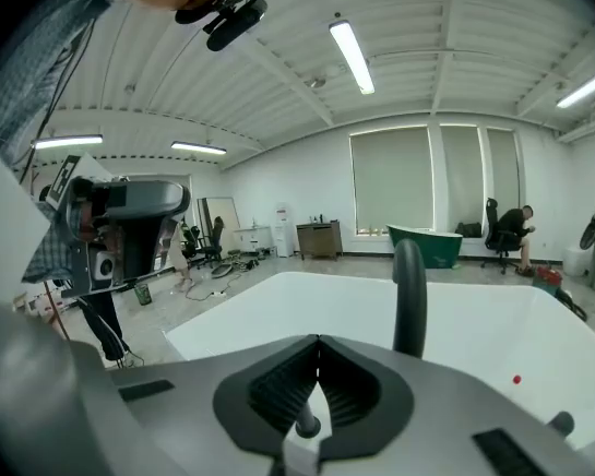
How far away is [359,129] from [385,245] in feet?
8.53

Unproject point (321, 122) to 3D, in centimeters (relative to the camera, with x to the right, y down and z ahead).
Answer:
(45.9, -249.9, 319.3)

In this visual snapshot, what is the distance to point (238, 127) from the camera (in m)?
3.21

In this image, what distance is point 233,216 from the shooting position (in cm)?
518.3

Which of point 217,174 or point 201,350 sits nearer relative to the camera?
point 201,350

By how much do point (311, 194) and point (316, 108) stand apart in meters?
1.88

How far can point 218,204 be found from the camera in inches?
193.52

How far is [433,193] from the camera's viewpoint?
2584 mm

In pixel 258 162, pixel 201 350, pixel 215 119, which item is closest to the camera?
pixel 201 350

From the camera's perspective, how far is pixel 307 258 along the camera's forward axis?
3912 mm

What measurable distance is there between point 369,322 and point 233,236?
499.7 centimetres

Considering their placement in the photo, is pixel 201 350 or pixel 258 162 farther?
pixel 258 162

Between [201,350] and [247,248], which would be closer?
[201,350]

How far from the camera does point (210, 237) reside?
13.706ft

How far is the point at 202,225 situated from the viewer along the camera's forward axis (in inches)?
178.51

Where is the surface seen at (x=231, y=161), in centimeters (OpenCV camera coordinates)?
(-203.6, -237.4, 481.0)

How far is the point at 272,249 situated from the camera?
469.7 centimetres

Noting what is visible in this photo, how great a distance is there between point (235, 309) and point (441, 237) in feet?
9.45

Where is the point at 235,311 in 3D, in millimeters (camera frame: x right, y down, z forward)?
(-289, 328, 691)

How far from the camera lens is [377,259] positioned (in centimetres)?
318.1

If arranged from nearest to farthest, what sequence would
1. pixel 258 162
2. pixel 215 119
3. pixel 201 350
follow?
1. pixel 201 350
2. pixel 215 119
3. pixel 258 162

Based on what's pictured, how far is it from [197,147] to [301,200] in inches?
102.54

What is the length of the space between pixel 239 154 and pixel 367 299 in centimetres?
516.6
